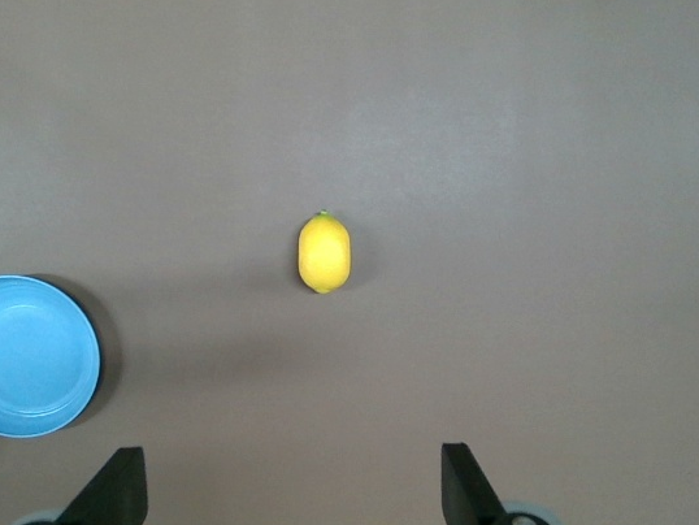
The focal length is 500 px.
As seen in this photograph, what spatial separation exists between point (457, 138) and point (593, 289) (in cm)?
24.3

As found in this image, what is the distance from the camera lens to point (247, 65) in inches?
22.22

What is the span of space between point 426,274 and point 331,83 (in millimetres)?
246

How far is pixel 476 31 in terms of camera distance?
0.57 meters

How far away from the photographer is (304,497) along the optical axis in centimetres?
62.8

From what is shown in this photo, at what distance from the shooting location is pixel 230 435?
61.5 cm

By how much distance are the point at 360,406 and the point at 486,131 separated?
358mm

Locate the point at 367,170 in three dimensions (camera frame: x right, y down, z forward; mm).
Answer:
(20, -105, 584)

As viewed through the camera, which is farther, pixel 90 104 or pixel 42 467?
pixel 42 467

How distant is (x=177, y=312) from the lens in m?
0.59

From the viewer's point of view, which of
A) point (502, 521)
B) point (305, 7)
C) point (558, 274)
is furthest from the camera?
point (558, 274)

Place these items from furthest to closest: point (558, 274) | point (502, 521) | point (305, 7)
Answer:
point (558, 274)
point (305, 7)
point (502, 521)

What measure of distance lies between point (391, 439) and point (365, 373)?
0.301 feet

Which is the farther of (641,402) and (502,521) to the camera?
(641,402)

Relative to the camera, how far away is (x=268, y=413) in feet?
2.01

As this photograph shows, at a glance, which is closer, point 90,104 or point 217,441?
point 90,104

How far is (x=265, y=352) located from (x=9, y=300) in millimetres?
310

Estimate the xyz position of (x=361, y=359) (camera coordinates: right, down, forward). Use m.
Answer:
(0.014, 0.118, 0.610)

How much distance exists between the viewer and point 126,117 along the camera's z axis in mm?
565

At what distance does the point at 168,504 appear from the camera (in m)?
0.62

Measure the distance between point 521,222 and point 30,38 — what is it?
0.60 metres

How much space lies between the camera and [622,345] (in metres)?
0.62

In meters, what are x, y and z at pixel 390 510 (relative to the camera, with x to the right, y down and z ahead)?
(0.052, 0.315, 0.634)
